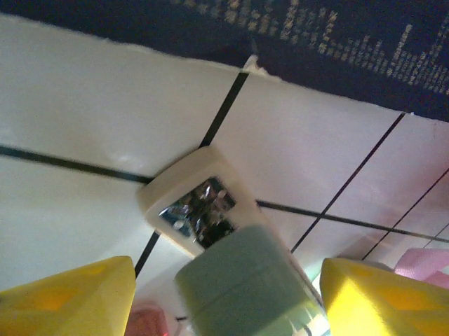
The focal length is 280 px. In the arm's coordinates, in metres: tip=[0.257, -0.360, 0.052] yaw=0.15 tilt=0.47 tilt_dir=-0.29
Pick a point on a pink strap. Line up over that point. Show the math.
Pink strap: pixel (419, 264)
Where the gripper would land: (204, 226)
Error right in the picture ≈ 0.137 m
Error up in the picture ≈ -0.074 m
Picture right, in the arm's axes = (cos(yaw), sin(yaw)) = (cos(0.15), sin(0.15)) = (0.989, 0.149)
Picture up, in the arm's axes = (-sin(yaw), cos(yaw)) = (-0.149, 0.989)
Move = error right × picture right + error up × picture up = 0.137 × (0.989, 0.149) + (-0.074) × (-0.149, 0.989) = (0.147, -0.053) m
New position = tip + move = (0.257, -0.360) + (0.147, -0.053) = (0.404, -0.413) m
Distance to move = √(0.147² + (-0.053)²) = 0.156 m
Lined up already (within 0.02 m)? 0.156 ≥ 0.02, so no
